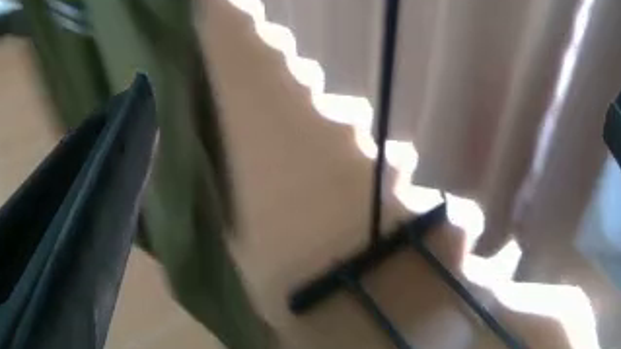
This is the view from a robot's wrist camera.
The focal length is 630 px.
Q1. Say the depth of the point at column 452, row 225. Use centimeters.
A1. 126.3

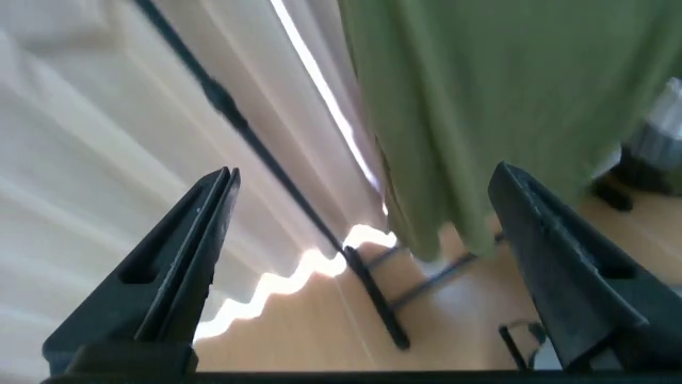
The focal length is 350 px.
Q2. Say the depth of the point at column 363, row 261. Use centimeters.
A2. 122.0

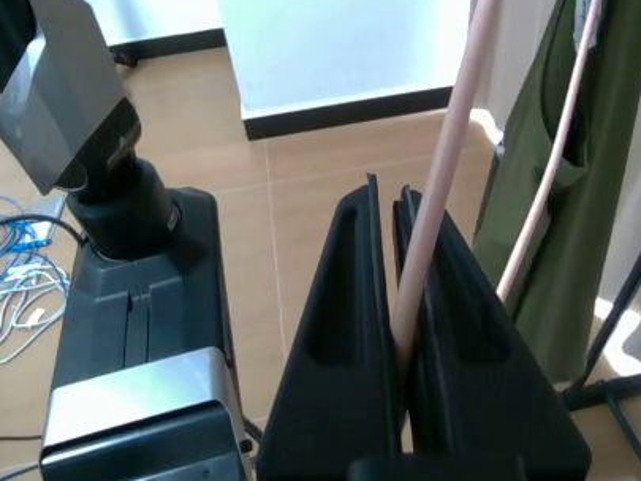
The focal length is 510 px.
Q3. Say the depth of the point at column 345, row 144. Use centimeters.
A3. 178.2

